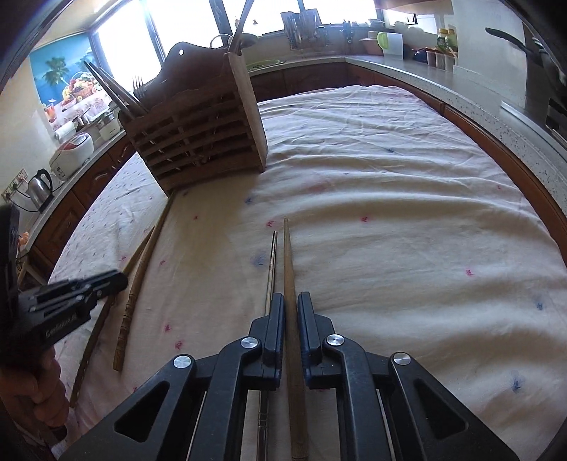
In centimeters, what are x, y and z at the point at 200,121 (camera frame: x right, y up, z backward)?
(-8.9, 12.3, -18.3)

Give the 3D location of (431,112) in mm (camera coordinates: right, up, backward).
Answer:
(257, 234, -278)

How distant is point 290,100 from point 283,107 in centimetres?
4.7

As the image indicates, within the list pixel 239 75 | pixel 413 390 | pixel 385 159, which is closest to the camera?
pixel 413 390

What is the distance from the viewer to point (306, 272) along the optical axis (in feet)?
0.458

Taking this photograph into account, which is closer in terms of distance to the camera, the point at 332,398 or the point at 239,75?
the point at 332,398

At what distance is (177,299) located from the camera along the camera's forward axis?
0.480 feet

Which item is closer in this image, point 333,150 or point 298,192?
point 298,192

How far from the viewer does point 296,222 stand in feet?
0.559

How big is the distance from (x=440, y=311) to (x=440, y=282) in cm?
2.0

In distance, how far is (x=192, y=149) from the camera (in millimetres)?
208

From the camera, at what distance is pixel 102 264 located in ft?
0.649

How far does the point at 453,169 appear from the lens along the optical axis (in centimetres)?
17.2

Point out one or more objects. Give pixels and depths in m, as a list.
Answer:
- thin metal chopstick (271, 262): 0.151 m
- wooden chopstick (288, 255): 0.149 m

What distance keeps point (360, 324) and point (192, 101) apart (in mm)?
231

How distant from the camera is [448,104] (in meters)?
0.256

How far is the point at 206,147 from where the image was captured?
20.8 cm

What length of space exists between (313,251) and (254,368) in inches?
3.72
